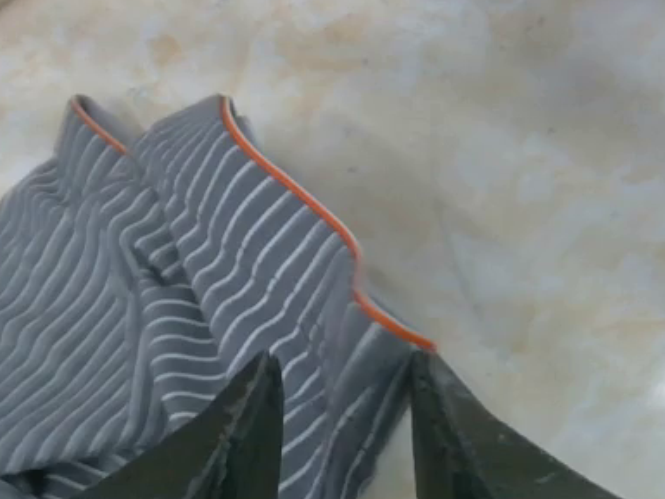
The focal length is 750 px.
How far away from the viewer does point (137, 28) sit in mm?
351

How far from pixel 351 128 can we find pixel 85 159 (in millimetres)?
104

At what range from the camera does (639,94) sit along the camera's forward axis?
257 millimetres

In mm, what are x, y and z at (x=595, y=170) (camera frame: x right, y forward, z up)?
(88, 249, 26)

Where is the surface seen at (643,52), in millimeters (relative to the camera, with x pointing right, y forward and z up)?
(110, 264, 70)

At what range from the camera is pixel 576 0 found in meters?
0.283

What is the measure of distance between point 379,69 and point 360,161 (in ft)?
0.139

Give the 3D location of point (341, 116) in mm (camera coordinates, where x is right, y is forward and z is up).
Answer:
(3, 292, 51)

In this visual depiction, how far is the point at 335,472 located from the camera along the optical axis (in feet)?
0.613

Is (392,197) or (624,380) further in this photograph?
(392,197)

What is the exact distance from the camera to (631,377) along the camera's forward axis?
216 millimetres

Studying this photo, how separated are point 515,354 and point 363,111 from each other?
114mm

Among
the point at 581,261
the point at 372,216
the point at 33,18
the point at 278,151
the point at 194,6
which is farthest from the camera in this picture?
the point at 33,18

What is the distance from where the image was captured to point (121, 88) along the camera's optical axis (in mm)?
337

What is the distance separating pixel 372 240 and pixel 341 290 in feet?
0.212

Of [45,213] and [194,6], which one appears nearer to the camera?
[45,213]

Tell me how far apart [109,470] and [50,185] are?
0.424ft

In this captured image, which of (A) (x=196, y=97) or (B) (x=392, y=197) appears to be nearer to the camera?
(B) (x=392, y=197)

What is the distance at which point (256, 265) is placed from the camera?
0.210 m

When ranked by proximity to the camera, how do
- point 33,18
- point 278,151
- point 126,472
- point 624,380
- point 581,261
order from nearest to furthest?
point 126,472
point 624,380
point 581,261
point 278,151
point 33,18

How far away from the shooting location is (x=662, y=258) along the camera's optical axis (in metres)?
0.229

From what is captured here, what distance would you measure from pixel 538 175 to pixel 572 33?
6.1cm

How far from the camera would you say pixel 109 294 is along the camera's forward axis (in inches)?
9.76
